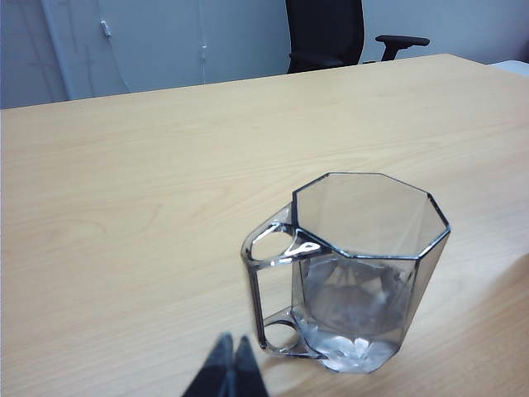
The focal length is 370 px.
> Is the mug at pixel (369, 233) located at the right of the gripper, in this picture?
Yes
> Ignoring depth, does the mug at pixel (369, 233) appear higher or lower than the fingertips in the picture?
The mug at pixel (369, 233) is higher in the picture.
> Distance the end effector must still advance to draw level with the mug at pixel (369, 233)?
5.3 in along the approach axis.
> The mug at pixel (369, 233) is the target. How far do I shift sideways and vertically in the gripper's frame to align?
Move the gripper 2.8 in right and 2.2 in down.
